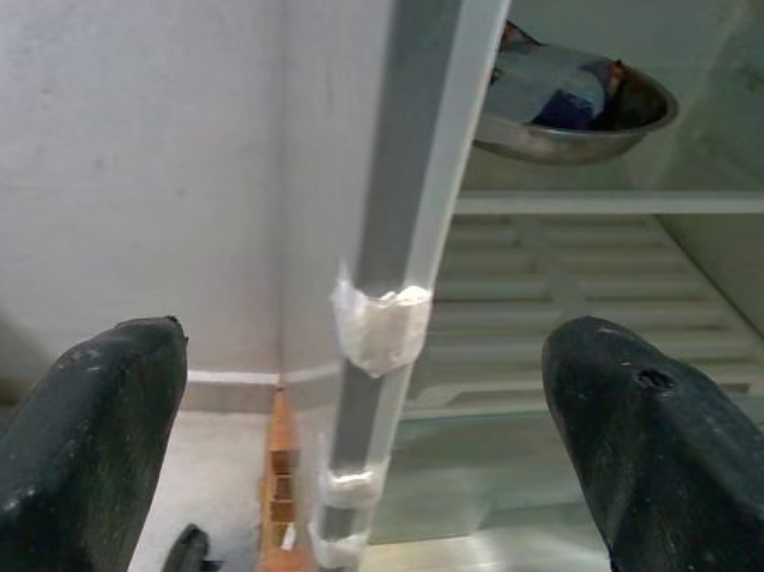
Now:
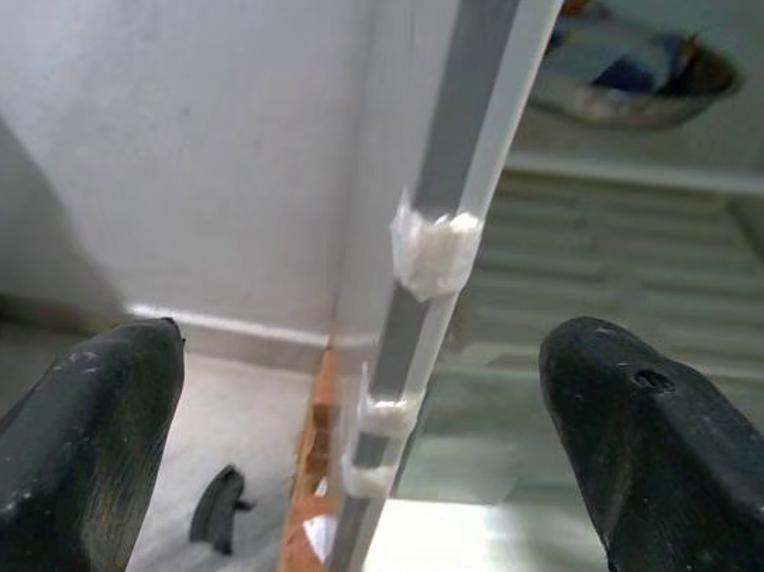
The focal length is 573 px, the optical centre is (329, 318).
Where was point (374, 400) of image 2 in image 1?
[337, 475]
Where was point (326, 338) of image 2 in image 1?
[275, 378]
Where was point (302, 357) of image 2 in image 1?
[253, 398]
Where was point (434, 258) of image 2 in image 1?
[384, 335]
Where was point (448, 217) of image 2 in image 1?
[395, 292]
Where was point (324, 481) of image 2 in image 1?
[292, 527]
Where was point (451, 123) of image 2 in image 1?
[388, 196]
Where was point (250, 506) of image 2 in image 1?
[217, 564]
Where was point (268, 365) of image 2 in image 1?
[219, 410]
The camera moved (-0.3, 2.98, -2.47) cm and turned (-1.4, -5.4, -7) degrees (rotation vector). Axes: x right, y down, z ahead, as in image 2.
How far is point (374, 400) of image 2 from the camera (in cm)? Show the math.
Same point in image 1: (337, 475)
Lens distortion: small
Without the rotation = (337, 475) rotated by (1.4, 5.4, 7) degrees = (373, 464)
Disparity in y = 464 - 400 = 64 px
Pixels from centre = 464 - 318 = 146 px
Depth = (focal length * move down - pixels from centre * move ahead) / disparity = (573 * 2.98 - 146 * (-2.47)) / 64 = (1707.54 - (-360.62)) / 64 = 2068.16 / 64 = 32.3 cm
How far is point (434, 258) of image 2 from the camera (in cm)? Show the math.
Same point in image 1: (384, 335)
Lens distortion: small
Without the rotation = (384, 335) rotated by (1.4, 5.4, 7) degrees = (437, 331)
Disparity in y = 331 - 258 = 73 px
Pixels from centre = 331 - 318 = 13 px
Depth = (focal length * move down - pixels from centre * move ahead) / disparity = (573 * 2.98 - 13 * (-2.47)) / 73 = (1707.54 - (-32.11)) / 73 = 1739.65 / 73 = 23.8 cm
